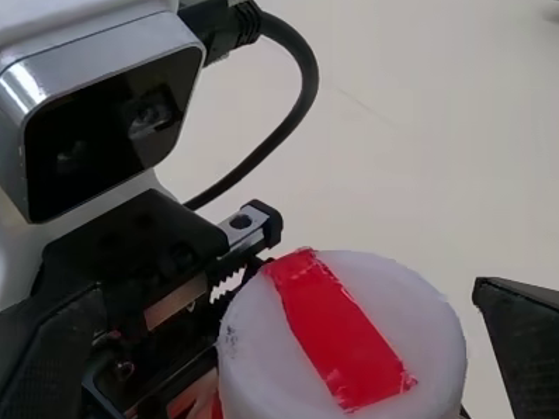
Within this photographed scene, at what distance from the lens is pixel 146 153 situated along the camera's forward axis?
12.7 cm

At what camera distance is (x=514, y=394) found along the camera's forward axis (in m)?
0.09

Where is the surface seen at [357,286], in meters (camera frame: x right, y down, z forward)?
(0.014, 0.014, 0.100)

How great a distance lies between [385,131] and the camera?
18.26 inches

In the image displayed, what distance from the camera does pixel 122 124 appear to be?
11.0 centimetres

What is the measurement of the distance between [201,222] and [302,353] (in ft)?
0.20

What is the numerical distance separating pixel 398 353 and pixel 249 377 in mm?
24

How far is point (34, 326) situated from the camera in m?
0.07

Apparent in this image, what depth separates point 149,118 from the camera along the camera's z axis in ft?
0.38

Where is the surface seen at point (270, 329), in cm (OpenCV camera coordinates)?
(-0.2, 2.1, 9.6)

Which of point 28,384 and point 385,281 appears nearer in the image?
point 28,384

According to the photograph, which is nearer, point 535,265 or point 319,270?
point 319,270

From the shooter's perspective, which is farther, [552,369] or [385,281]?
[385,281]

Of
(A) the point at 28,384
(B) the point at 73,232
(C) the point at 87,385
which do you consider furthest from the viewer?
(B) the point at 73,232

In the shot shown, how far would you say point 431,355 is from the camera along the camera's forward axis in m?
0.09

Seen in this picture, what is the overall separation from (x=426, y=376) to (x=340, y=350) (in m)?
0.01

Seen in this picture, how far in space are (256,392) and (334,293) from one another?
2.3 centimetres

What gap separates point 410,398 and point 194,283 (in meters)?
0.07

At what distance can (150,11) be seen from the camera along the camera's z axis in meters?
0.10

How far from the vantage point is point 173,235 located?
0.14 meters

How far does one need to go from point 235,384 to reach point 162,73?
0.194 feet

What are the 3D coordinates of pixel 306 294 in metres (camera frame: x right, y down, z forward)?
(0.005, 0.015, 0.100)

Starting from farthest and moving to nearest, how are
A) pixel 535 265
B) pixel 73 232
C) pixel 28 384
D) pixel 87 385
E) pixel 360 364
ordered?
pixel 535 265 > pixel 73 232 > pixel 87 385 > pixel 360 364 > pixel 28 384
